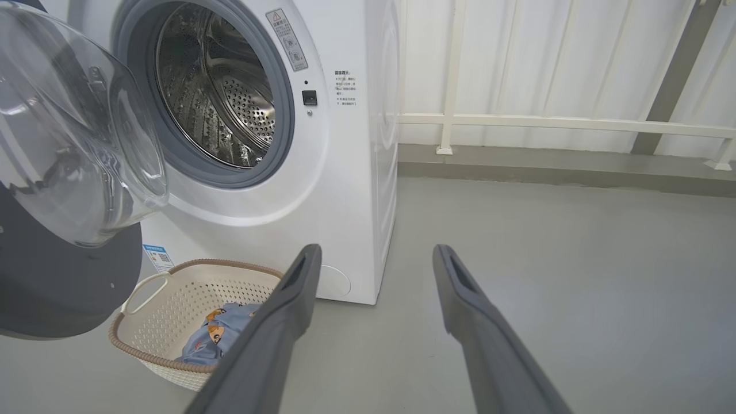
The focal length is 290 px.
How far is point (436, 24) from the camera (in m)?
1.038
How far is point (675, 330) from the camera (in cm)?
54.0
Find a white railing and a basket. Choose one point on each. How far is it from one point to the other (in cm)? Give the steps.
White railing: at (448, 118), depth ~ 116.9 cm
Basket: at (152, 329), depth ~ 53.8 cm
Offset in the image plane ~ 95.7 cm
Depth offset = 116.9 - 53.8 = 63.1 cm
Straight-line distance = sqrt(offset in the image plane**2 + depth offset**2) = sqrt(95.7**2 + 63.1**2) = 114.6 cm
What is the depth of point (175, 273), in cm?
58.5
